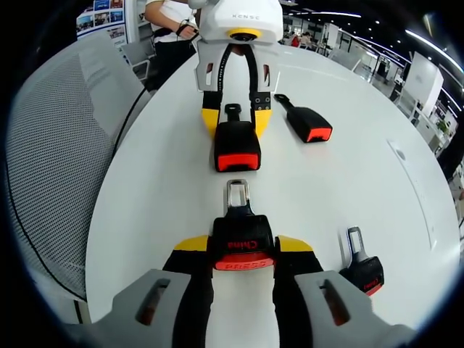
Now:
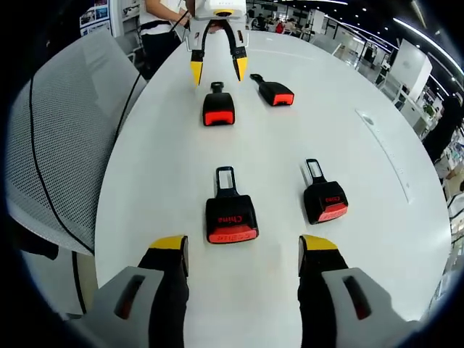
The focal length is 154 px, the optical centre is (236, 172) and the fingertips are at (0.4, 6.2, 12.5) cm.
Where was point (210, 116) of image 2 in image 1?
[226, 160]
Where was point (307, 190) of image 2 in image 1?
[344, 271]
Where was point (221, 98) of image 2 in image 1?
[241, 132]
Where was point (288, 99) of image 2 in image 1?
[324, 134]
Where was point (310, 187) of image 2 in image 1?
[349, 267]
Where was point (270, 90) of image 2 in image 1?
[302, 123]
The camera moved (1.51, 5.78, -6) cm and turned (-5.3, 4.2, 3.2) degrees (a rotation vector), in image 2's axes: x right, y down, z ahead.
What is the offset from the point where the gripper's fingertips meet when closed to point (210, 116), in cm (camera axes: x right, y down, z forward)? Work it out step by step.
In image 1: (226, 160)
Lens distortion: too large to triangulate
Depth by eye ≈ 22.0 cm
Right of the camera ≈ -3.9 cm
Down from the camera ≈ -8.5 cm
From the fingertips = (right, down, depth) - fingertips = (-3.9, -8.5, 22.0) - (0.4, 6.2, 12.5) = (-4.3, -14.7, 9.5) cm
Is that point where the fingertips would close? no
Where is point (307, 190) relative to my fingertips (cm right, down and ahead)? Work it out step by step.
In image 1: (344, 271)
Lens distortion: too large to triangulate
Depth by eye ≈ 17.2 cm
Right of the camera ≈ 8.5 cm
Down from the camera ≈ 2.1 cm
From the fingertips = (right, down, depth) - fingertips = (8.5, 2.1, 17.2) - (0.4, 6.2, 12.5) = (8.1, -4.1, 4.7) cm
Is that point where the fingertips would close? no
